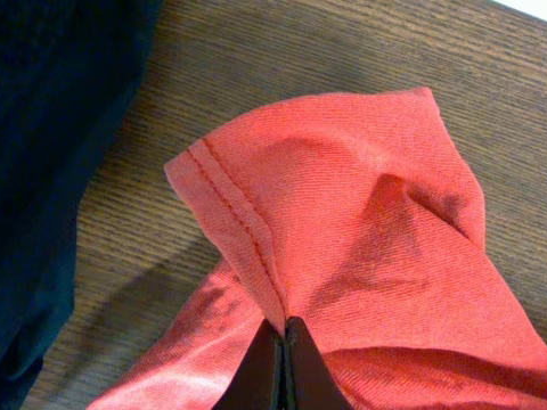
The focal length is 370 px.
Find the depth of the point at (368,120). Maybe 13.5 cm.
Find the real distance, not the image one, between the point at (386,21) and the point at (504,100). Somewhere around 5.9 cm.
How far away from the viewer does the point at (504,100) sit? Maybe 15.0 cm.
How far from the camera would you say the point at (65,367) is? Close to 13.9 cm.
